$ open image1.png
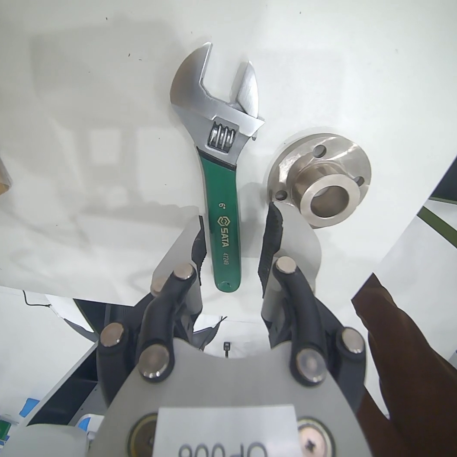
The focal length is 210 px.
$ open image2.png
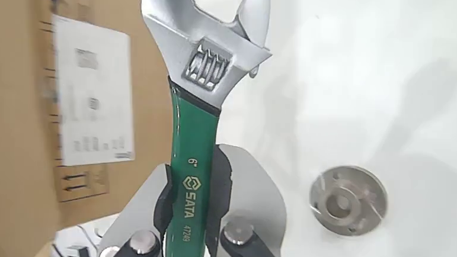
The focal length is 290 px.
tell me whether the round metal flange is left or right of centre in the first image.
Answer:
Right.
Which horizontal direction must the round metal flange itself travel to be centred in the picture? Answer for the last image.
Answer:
Left.
